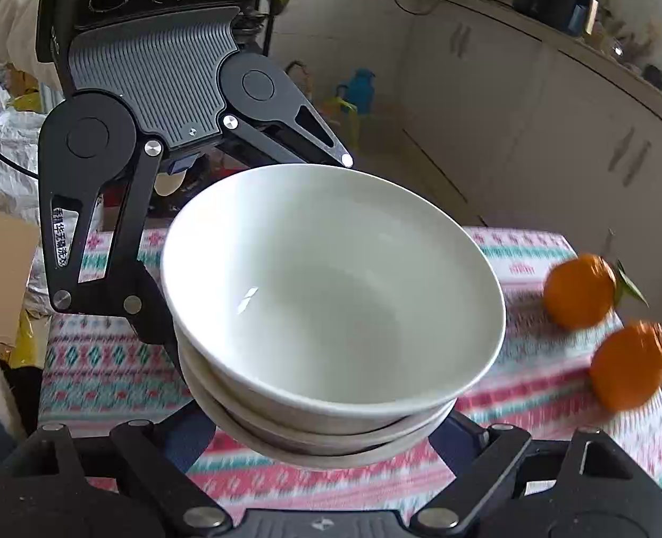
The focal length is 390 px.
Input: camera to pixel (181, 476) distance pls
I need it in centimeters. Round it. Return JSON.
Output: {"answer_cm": 6}
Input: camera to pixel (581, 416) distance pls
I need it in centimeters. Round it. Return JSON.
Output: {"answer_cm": 29}
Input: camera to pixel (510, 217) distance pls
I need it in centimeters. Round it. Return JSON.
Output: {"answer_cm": 123}
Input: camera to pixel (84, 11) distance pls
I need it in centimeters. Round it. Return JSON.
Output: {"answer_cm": 10}
